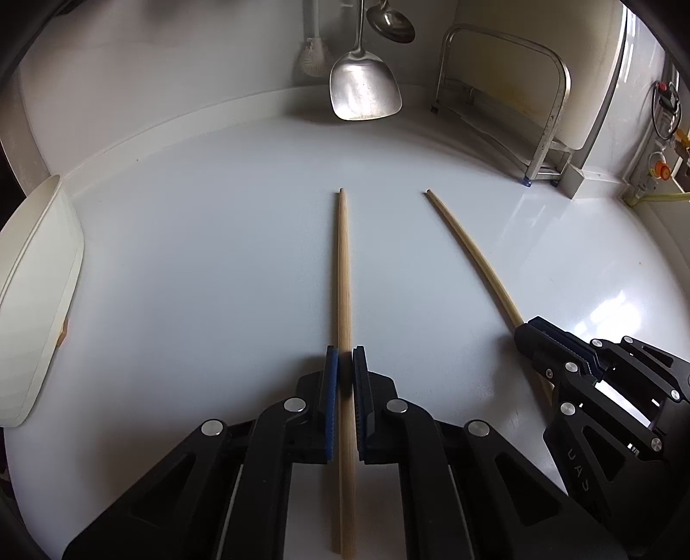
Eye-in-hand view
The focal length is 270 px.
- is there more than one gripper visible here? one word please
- yes
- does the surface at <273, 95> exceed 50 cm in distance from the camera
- nope
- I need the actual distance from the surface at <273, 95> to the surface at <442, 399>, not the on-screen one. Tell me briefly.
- Going straight from the surface at <273, 95> to the surface at <442, 399> covers 39.1 cm.
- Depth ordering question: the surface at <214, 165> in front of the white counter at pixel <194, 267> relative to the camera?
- nope
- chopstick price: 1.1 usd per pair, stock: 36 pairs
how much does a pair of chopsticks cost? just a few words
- 1.1 usd per pair
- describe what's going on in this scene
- two black robot grippers are working over a glossy white surface, each at a thin wooden stick that looks like a chopstick. metal utensils hang at the back, near a metal rack holding a pale board. part of a cream container shows on the left.
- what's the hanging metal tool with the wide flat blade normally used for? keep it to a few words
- flipping and stirring food
